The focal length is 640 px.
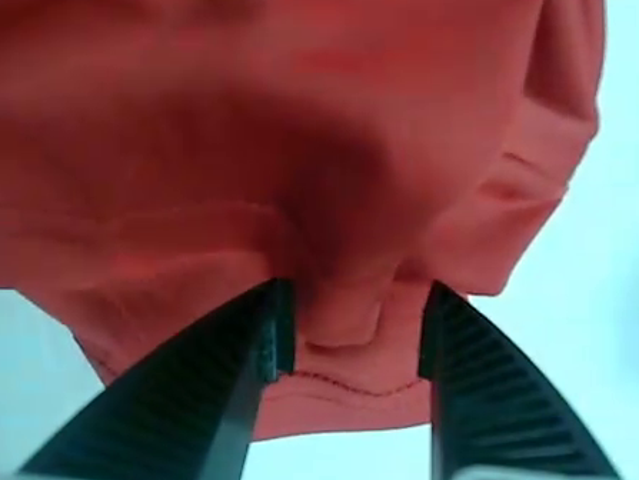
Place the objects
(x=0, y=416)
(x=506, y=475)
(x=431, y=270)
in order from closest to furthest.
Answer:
(x=506, y=475)
(x=431, y=270)
(x=0, y=416)

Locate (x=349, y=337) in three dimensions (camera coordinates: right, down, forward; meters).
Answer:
(0.007, 0.021, 0.141)

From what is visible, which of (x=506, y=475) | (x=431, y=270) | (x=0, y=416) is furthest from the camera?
(x=0, y=416)

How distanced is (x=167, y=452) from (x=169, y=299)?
0.182 feet

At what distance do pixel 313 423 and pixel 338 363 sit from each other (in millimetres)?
20

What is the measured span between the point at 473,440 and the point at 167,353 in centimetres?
5.0

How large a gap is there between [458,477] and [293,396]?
2.95 inches

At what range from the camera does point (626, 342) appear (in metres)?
0.152

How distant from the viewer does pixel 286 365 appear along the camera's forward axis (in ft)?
0.431

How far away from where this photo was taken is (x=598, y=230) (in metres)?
0.142

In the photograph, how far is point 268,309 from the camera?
12.4 cm

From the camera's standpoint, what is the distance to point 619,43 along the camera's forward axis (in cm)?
12.7

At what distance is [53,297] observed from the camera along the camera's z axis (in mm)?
139

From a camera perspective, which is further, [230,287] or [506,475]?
[230,287]

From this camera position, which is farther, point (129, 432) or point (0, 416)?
point (0, 416)

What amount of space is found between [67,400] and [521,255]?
0.370 feet

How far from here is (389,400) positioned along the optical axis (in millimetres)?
153

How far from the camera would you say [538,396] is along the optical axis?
98 mm

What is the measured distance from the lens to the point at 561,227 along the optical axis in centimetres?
14.2

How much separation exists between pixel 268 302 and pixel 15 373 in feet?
0.241

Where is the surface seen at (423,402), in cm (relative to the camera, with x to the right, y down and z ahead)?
(2.5, 3.8, 15.4)

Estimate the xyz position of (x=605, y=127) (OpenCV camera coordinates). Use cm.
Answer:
(6.0, -2.3, 13.3)
